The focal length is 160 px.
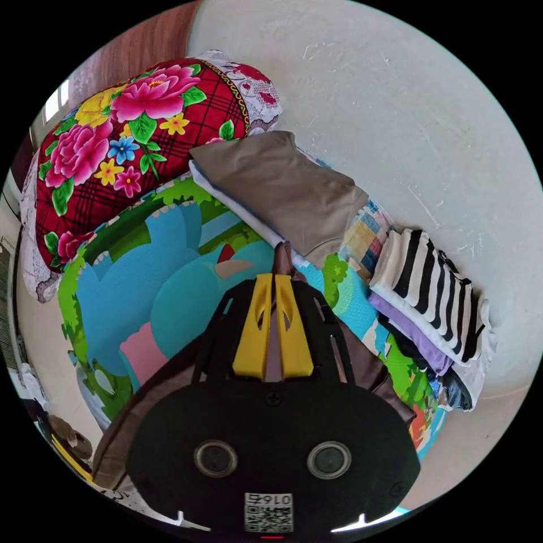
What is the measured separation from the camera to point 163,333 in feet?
0.763

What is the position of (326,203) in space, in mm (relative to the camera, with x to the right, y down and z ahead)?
(118, -159, 320)

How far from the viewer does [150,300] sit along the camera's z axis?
243 mm

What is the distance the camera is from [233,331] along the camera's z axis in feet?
0.242

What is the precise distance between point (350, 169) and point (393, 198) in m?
0.179

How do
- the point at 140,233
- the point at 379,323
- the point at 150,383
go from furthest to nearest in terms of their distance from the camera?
1. the point at 379,323
2. the point at 140,233
3. the point at 150,383

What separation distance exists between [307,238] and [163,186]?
39.0 cm

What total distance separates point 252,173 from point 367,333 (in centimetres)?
46.2

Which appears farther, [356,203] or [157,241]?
[356,203]

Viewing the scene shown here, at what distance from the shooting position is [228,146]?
337mm

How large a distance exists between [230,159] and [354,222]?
0.395 meters

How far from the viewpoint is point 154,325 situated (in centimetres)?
23.2

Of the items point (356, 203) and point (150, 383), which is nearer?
point (150, 383)

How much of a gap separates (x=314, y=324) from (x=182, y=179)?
1.535 feet

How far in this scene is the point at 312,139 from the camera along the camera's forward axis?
17.28 inches

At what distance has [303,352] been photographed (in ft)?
0.216

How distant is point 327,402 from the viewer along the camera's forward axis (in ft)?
0.138

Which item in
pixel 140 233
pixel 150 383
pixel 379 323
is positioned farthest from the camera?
pixel 379 323

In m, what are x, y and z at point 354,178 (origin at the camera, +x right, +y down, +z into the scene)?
(0.289, -0.341, 0.453)

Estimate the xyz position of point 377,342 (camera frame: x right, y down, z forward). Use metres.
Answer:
(0.252, 0.160, 0.313)

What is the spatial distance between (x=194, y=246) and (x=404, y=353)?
56.7cm

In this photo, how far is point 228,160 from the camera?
33.3 cm
